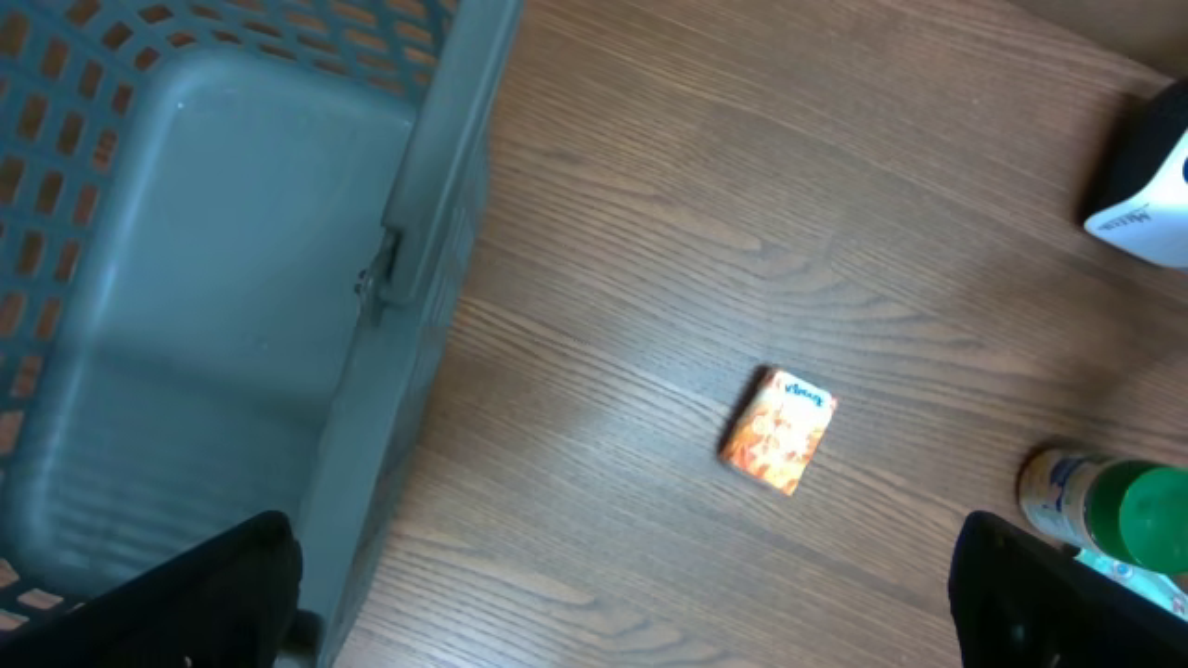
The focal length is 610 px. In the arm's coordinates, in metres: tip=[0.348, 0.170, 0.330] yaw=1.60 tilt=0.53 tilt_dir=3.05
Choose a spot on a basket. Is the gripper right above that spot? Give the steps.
Basket: pixel (245, 136)
Going straight down, the gripper lands at: (560, 413)
Offset right in the picture: about -0.217 m
Offset up in the picture: about 0.186 m
Picture right, in the arm's axes = (cos(yaw), sin(yaw)) = (cos(1.60), sin(1.60)) = (-0.029, 1.000)
Picture up, in the arm's axes = (-sin(yaw), cos(yaw)) = (-1.000, -0.029)
Move = offset right * picture right + offset up * picture up = -0.217 * (-0.029, 1.000) + 0.186 * (-1.000, -0.029) = (-0.180, -0.222) m
Goal = tip + move = (0.348, 0.170) + (-0.180, -0.222) = (0.168, -0.052) m
Length of the move = sqrt((-0.180)^2 + (-0.222)^2) = 0.286 m
Lined up (within 0.02 m)? 0.286 >= 0.02, so no
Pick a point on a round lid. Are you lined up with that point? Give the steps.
Round lid: pixel (1153, 513)
Going straight down, the gripper lands at: (560, 413)
Offset right in the picture: about 0.361 m
Offset up in the picture: about -0.053 m
Picture right, in the arm's axes = (cos(yaw), sin(yaw)) = (cos(1.60), sin(1.60)) = (-0.029, 1.000)
Picture up, in the arm's axes = (-sin(yaw), cos(yaw)) = (-1.000, -0.029)
Move = offset right * picture right + offset up * picture up = 0.361 * (-0.029, 1.000) + (-0.053) * (-1.000, -0.029) = (0.043, 0.363) m
Goal = tip + move = (0.348, 0.170) + (0.043, 0.363) = (0.391, 0.533) m
Length of the move = sqrt(0.043^2 + 0.363^2) = 0.366 m
Lined up (within 0.02 m)? 0.366 >= 0.02, so no
